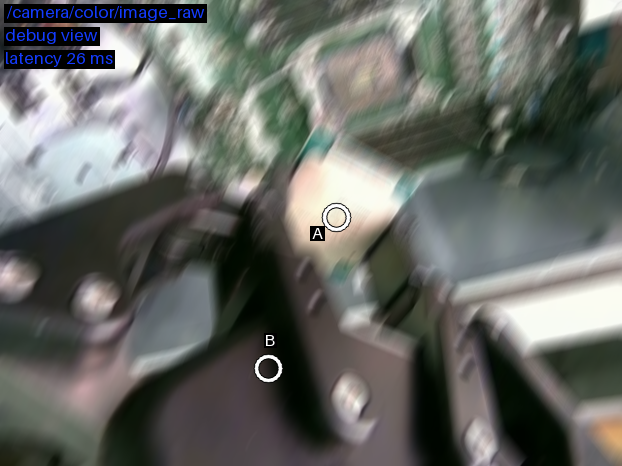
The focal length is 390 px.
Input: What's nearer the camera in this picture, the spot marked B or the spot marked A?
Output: spot marked B
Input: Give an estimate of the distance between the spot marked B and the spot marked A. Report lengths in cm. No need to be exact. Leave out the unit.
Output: 9
